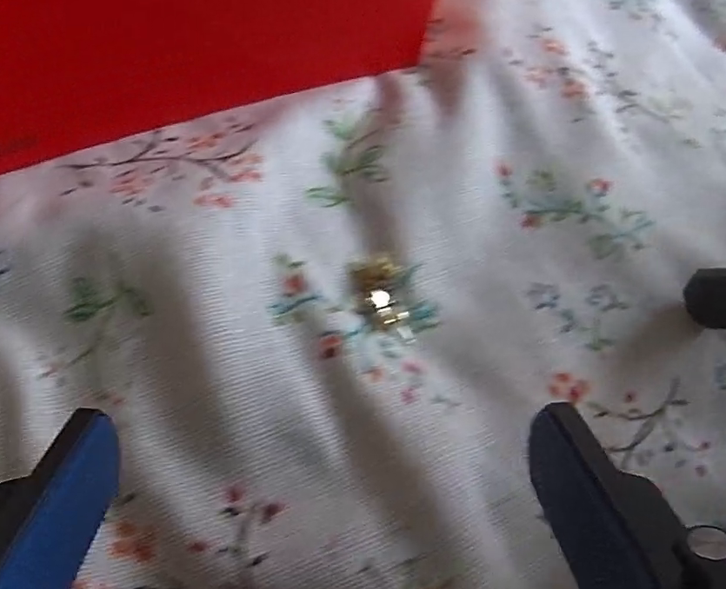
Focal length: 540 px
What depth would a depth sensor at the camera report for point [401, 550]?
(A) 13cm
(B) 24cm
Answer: A
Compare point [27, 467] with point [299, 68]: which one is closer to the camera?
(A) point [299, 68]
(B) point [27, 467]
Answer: B
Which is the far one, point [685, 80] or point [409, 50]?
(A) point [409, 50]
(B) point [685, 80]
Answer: B
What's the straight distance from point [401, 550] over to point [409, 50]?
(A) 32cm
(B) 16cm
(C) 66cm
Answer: B
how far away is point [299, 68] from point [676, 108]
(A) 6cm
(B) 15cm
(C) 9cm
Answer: B
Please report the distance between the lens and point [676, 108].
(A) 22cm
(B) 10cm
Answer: A
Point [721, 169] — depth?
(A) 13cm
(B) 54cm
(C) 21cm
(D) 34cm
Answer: C
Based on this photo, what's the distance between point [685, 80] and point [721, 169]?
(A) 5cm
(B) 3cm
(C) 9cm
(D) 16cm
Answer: A
